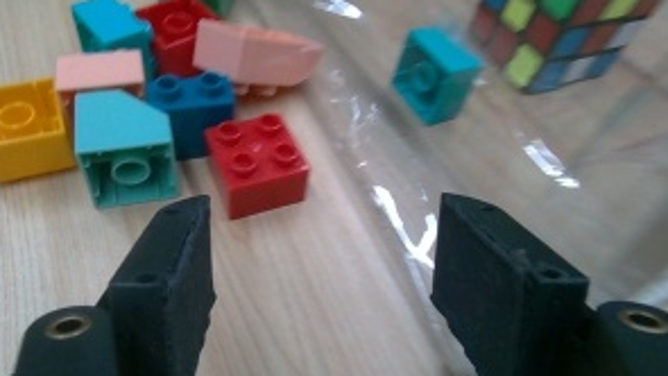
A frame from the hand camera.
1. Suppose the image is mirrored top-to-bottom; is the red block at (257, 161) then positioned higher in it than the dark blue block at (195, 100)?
Yes
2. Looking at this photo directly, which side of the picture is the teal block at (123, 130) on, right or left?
Left
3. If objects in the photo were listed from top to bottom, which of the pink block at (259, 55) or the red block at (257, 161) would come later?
The red block
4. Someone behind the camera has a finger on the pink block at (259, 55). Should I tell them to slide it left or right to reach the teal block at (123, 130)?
Left
